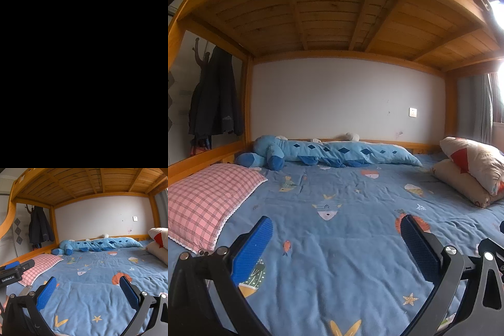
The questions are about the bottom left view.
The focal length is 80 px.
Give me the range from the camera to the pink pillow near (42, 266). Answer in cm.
72.5 centimeters
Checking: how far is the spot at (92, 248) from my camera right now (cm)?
124.4 centimeters
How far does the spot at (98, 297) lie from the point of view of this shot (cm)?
34.2 centimeters
